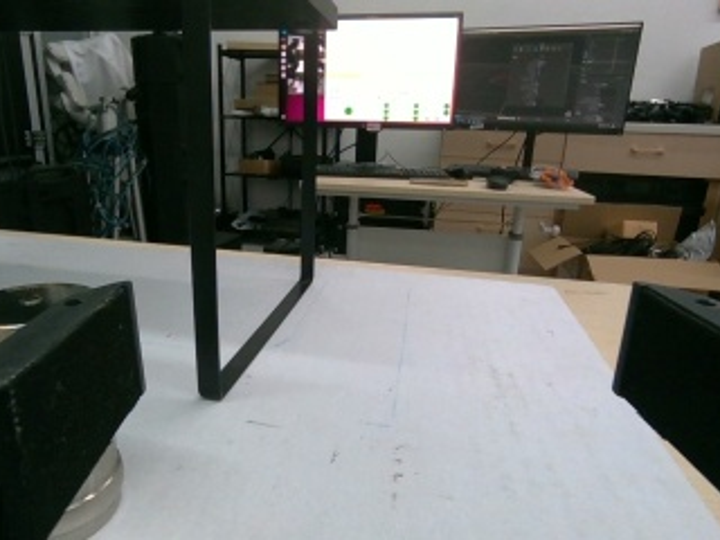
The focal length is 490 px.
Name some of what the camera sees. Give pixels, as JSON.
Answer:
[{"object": "metal cup", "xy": [14, 322]}]

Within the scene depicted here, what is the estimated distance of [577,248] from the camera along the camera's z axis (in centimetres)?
210.6

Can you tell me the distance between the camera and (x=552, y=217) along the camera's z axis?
2305mm

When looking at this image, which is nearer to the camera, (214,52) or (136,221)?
(136,221)

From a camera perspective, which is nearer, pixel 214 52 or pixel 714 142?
pixel 714 142

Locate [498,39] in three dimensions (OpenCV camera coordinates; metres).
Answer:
(0.438, -0.734, 1.572)

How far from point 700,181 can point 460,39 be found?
1467 millimetres

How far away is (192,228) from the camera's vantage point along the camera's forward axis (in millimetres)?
210

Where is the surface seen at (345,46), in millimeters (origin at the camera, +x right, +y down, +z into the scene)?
(-50, -738, 1603)

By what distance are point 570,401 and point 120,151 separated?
7.927 ft

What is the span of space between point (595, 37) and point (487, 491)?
163.9 cm

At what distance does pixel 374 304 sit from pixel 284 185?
10.296ft

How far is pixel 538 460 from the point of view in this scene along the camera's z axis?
0.214 m

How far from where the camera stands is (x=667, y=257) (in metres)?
2.160

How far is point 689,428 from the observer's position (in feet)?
0.266

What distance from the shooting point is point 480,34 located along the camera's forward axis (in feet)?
5.198

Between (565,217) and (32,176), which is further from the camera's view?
(565,217)

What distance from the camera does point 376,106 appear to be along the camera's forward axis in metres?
1.640
